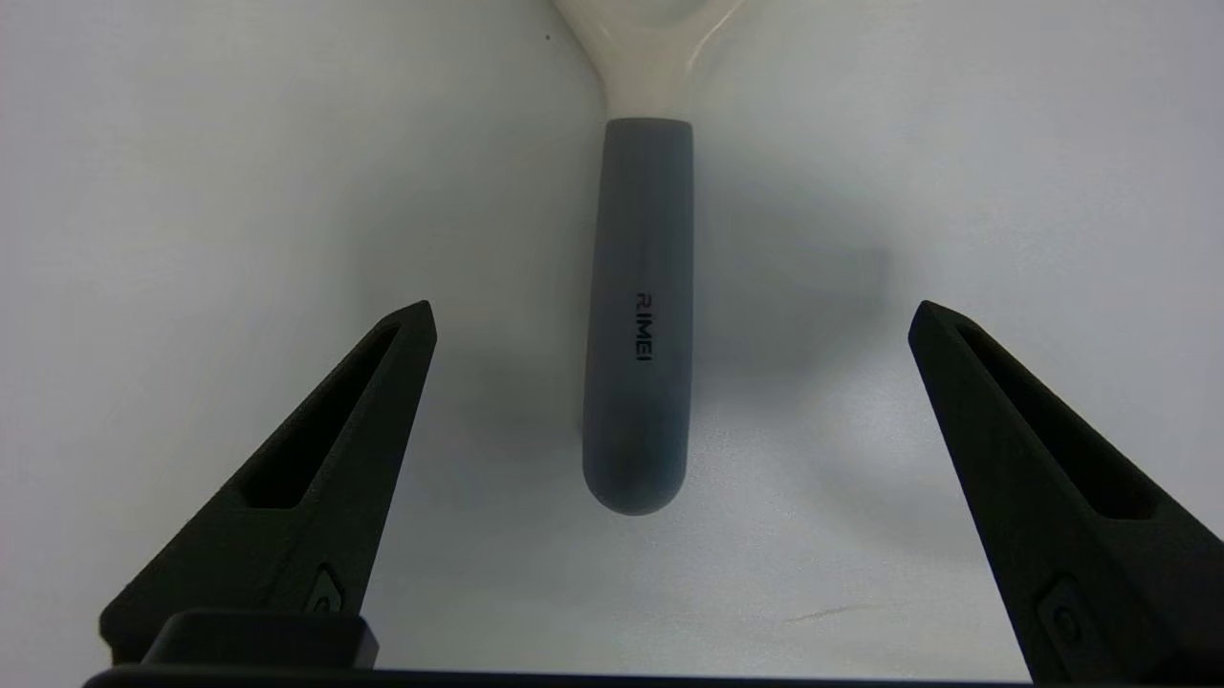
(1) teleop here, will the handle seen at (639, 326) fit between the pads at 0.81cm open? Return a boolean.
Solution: False
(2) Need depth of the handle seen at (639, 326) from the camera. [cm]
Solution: About 11.8cm.
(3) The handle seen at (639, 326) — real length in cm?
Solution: About 8.0cm.
